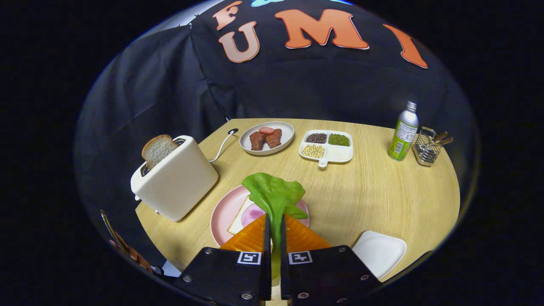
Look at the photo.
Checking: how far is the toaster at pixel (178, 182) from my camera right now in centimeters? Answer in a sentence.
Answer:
The depth is 26.7 centimetres.
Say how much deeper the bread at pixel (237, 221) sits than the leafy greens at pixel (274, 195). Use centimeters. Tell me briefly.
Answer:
8.8 centimetres farther.
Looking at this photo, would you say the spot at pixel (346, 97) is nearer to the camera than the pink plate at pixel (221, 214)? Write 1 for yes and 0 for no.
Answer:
0
